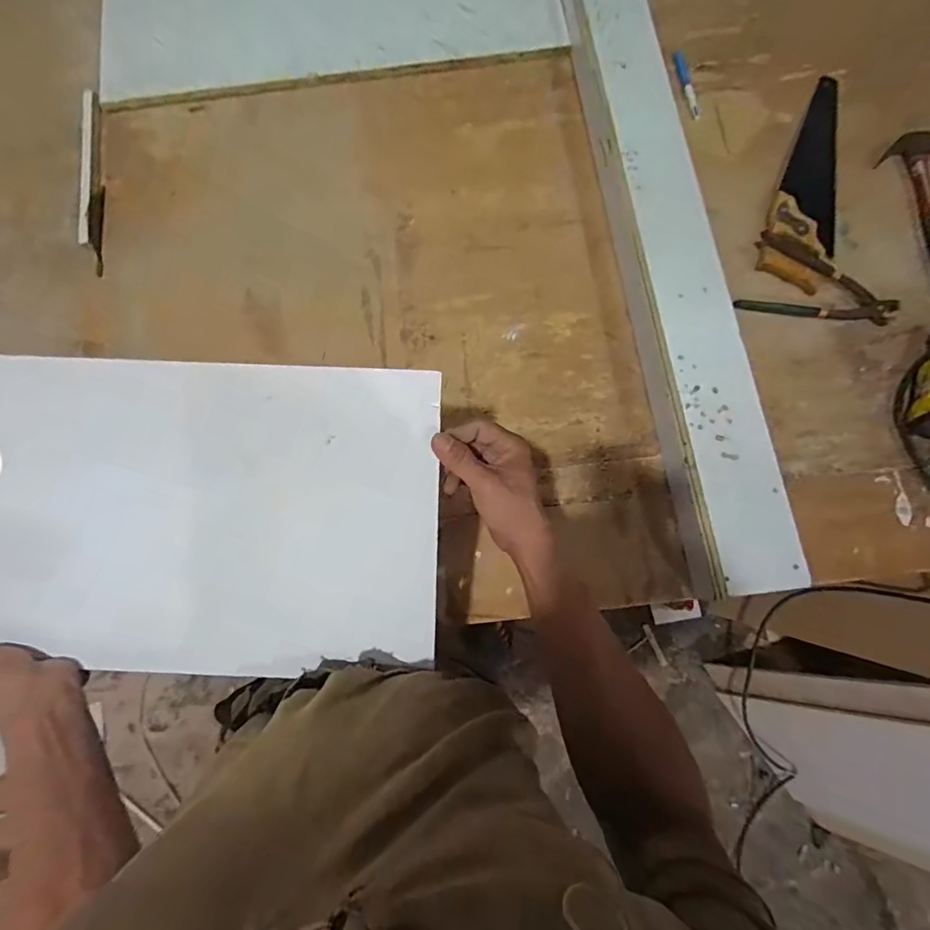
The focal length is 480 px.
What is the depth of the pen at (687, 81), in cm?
80.8
